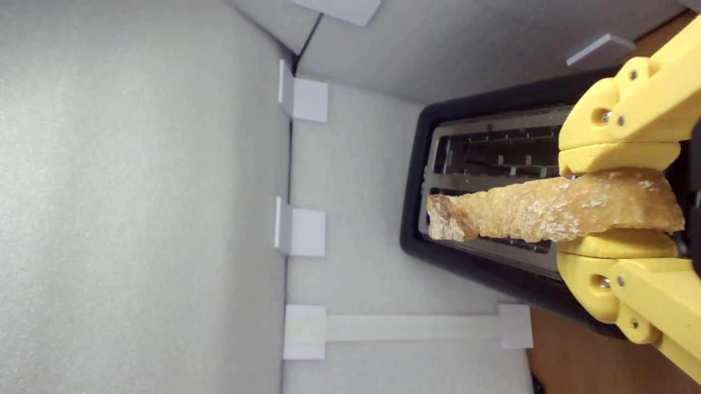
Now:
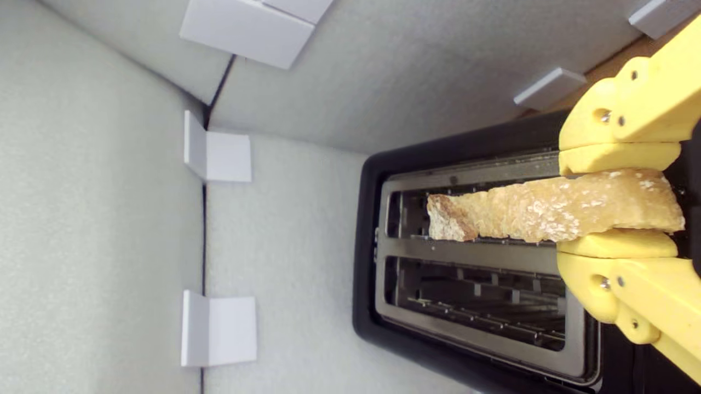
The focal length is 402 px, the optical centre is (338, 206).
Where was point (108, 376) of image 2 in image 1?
[232, 243]
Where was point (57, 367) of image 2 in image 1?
[204, 230]
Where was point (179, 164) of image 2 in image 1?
[274, 104]
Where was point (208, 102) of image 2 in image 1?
[297, 52]
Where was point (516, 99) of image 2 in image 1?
[568, 61]
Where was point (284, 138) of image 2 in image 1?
[355, 86]
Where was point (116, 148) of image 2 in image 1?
[236, 88]
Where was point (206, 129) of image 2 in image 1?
[294, 76]
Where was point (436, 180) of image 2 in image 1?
[479, 126]
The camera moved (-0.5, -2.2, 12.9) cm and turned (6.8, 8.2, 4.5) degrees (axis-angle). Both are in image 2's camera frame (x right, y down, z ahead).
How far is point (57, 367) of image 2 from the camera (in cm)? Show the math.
Match in image 1: (204, 230)
Lens distortion: small
Without the rotation = (204, 230) rotated by (-6.8, -8.2, -4.5) degrees = (138, 295)
Disparity in x = 138 - 57 = 81 px
Pixels from centre = 138 - 338 = -200 px
Depth = (focal length · move right - pixels from centre · move ahead) / disparity = (402 · (-0.5) - (-200) · 12.9) / 81 = (-201 - (-2580)) / 81 = 2379 / 81 = 29.4 cm
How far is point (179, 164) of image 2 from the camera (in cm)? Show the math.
Match in image 1: (274, 104)
Lens distortion: small
Without the rotation = (274, 104) rotated by (-6.8, -8.2, -4.5) degrees = (209, 159)
Disparity in x = 209 - 179 = 30 px
Pixels from centre = 209 - 338 = -129 px
Depth = (focal length · move right - pixels from centre · move ahead) / disparity = (402 · (-0.5) - (-129) · 12.9) / 30 = (-201 - (-1664.1)) / 30 = 1463.1 / 30 = 48.8 cm
